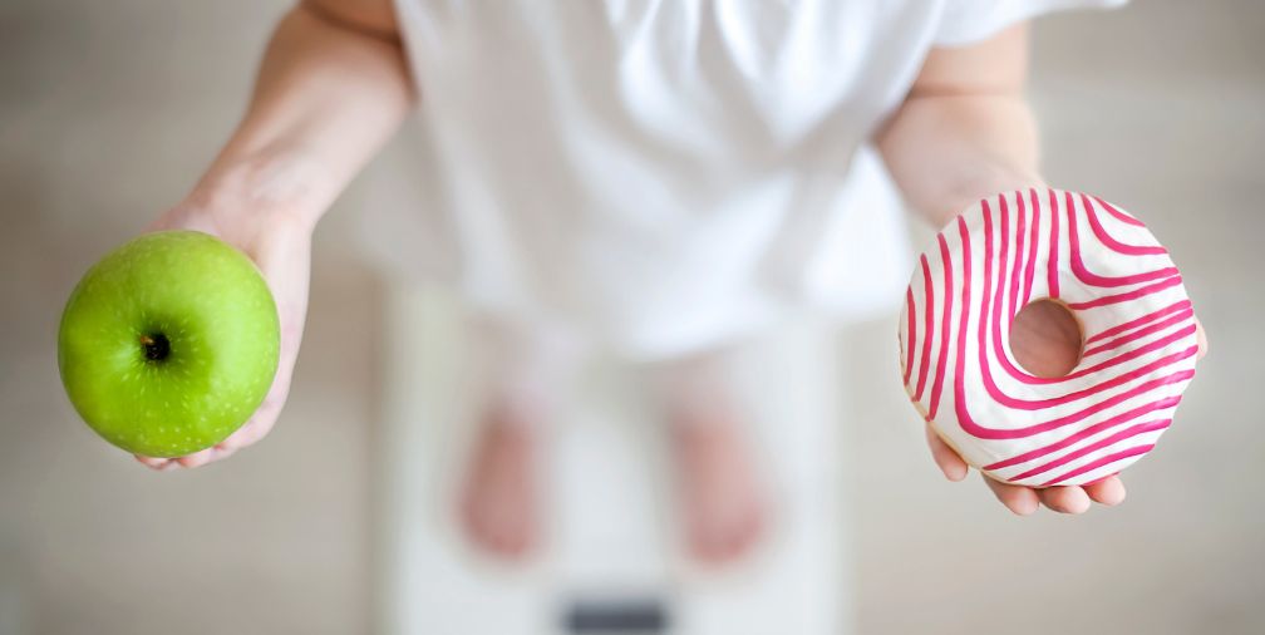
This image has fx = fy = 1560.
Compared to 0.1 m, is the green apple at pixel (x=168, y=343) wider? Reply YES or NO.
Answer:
NO
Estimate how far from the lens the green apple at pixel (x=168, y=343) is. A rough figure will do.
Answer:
0.52 m
